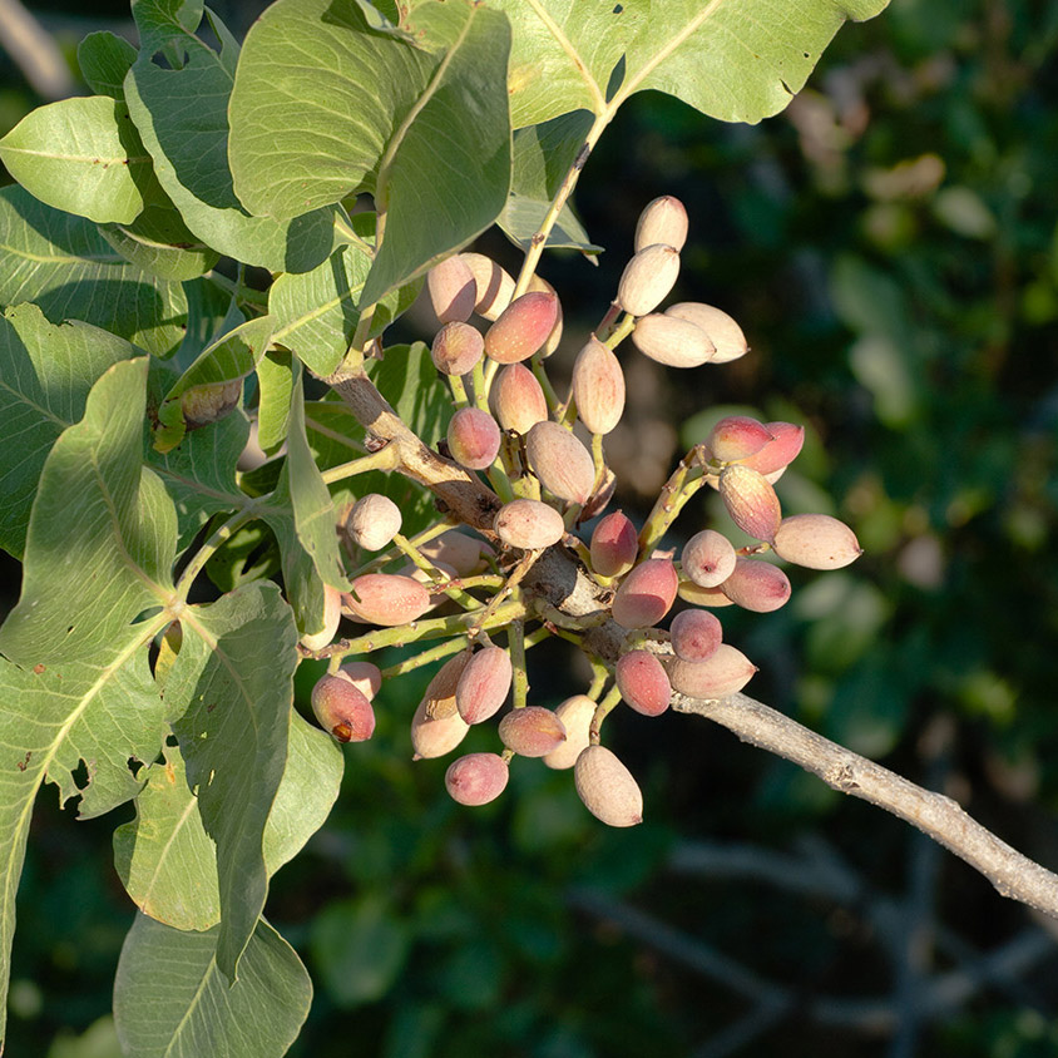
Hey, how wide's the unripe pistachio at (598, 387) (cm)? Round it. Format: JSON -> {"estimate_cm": 1}
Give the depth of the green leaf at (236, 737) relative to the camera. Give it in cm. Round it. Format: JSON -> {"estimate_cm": 32}
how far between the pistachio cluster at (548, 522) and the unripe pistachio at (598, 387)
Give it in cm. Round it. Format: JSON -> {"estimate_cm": 4}
